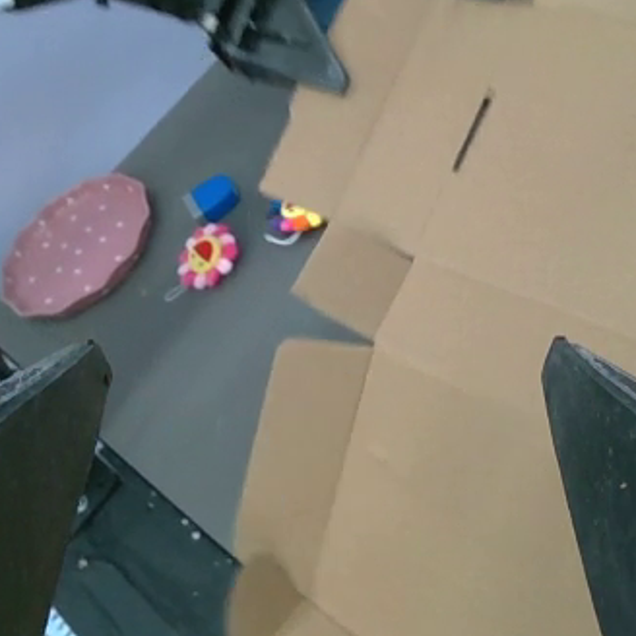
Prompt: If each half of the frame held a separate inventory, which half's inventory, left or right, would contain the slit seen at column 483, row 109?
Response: right

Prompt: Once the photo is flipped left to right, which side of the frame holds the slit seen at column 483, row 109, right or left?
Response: left

